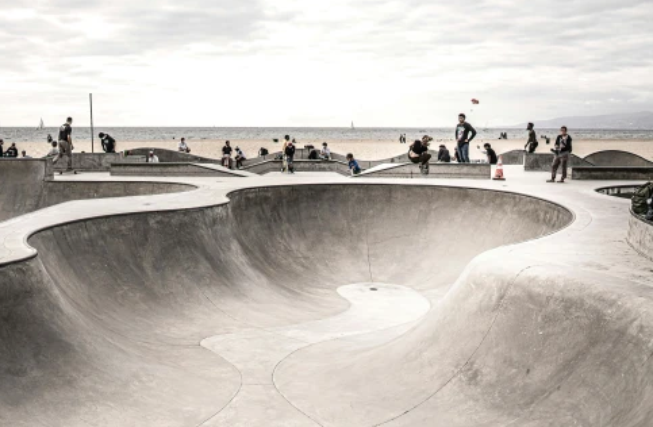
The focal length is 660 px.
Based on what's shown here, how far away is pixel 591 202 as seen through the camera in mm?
15762

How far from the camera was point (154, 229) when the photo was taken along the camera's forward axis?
482 inches

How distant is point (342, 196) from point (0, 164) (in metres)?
11.4

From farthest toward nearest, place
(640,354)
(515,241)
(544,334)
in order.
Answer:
(515,241) → (544,334) → (640,354)

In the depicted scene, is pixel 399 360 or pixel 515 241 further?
pixel 515 241

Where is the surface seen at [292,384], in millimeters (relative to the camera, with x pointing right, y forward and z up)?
(-460, 8833, -2301)

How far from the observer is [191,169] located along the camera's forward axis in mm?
24697

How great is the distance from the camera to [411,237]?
1686 centimetres

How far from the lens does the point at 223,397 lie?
27.3 ft

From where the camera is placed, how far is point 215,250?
13.2 metres

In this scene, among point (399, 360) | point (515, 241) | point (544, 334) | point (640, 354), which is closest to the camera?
point (640, 354)

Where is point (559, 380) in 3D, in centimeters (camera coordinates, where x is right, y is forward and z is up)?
(225, 651, -162)

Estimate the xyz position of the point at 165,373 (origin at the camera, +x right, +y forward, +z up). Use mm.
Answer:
(-2159, 8723, -2148)

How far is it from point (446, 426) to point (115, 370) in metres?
4.10

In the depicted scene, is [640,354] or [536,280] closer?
[640,354]

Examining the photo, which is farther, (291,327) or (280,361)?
(291,327)

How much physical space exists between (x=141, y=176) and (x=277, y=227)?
420 inches

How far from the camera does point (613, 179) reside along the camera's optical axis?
75.9 feet

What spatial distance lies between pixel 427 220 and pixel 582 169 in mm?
8197

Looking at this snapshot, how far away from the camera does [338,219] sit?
57.0ft

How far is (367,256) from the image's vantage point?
54.1 ft

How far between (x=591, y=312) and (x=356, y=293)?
7.78 metres

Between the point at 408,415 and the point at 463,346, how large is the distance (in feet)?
3.80
